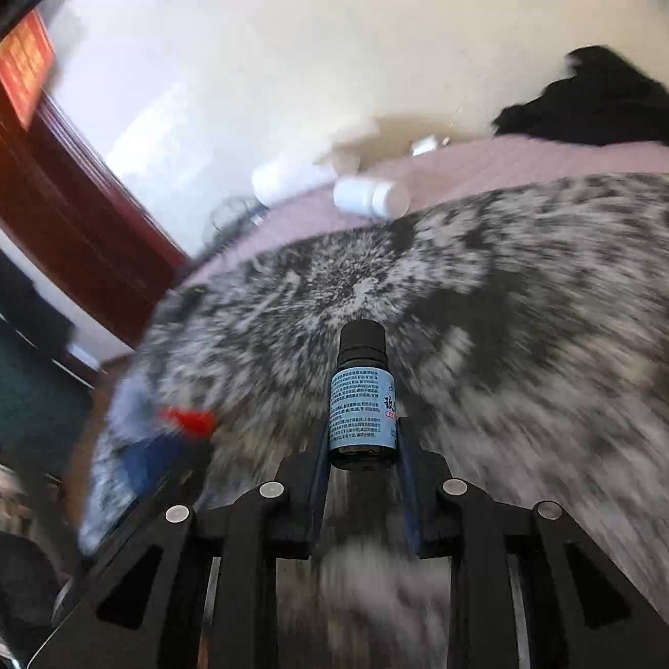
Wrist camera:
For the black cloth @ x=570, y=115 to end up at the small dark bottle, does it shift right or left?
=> Left
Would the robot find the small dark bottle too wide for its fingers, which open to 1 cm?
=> Yes
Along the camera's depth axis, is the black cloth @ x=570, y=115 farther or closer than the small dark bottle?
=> Farther
